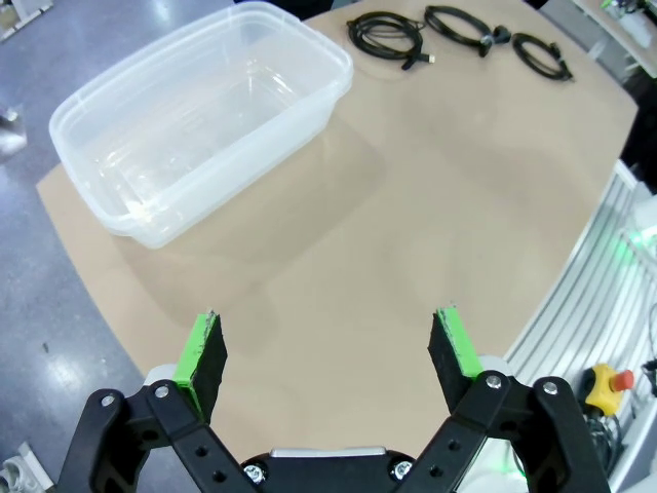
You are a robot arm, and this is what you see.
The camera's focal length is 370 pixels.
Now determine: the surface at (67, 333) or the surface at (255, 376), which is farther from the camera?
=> Of the two, the surface at (67, 333) and the surface at (255, 376), the farther is the surface at (67, 333).
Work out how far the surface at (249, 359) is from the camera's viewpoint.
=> The distance from the camera to the surface at (249, 359) comes out to 38.2 centimetres.
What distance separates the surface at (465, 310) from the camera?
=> Measured from the camera, the surface at (465, 310) is 43.3 centimetres away.
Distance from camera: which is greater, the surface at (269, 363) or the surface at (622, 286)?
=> For the surface at (269, 363) versus the surface at (622, 286), the deeper object is the surface at (622, 286).
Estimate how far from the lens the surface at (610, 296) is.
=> From the viewpoint of this photo, the surface at (610, 296) is 64.5 centimetres away.
